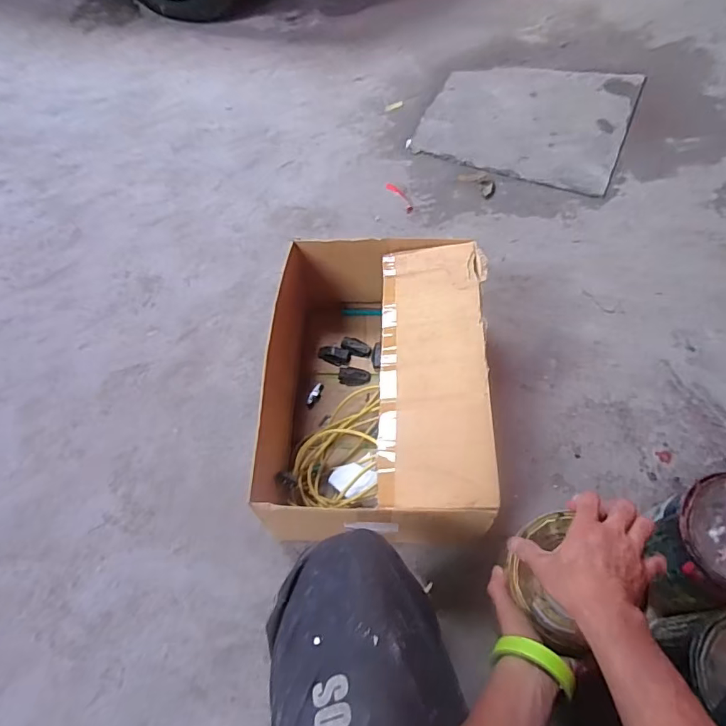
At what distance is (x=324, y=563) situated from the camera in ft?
1.597

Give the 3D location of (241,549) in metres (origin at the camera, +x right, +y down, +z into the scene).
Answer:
(-0.202, 0.315, 0.802)

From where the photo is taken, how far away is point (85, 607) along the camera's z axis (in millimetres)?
758

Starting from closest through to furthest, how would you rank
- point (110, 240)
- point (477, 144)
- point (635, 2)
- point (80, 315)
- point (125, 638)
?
1. point (125, 638)
2. point (80, 315)
3. point (110, 240)
4. point (477, 144)
5. point (635, 2)

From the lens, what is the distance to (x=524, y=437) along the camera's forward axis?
2.934ft

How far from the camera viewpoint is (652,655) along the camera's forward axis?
0.381 m

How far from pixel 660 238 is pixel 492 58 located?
2.534 feet

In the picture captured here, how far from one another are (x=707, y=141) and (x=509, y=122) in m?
0.496

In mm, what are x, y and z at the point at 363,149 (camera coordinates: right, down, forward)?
(3, -554, 1320)

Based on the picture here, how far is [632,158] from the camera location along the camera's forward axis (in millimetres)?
1247

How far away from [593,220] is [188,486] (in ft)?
3.498

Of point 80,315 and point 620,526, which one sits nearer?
point 620,526

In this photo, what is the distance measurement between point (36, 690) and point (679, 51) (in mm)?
2096

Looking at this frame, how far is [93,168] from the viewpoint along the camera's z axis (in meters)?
1.266

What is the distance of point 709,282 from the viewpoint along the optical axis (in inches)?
40.86

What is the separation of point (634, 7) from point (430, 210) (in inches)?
39.60

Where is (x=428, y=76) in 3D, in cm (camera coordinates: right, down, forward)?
(19.4, -82.1, 146.4)

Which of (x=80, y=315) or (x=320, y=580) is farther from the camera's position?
(x=80, y=315)

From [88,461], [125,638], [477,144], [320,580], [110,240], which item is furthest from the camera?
[477,144]

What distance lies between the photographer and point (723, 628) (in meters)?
0.530

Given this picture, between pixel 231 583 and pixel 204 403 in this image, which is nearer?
pixel 231 583

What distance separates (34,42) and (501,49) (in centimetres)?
134.3

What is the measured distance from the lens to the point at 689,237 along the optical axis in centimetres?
111.2
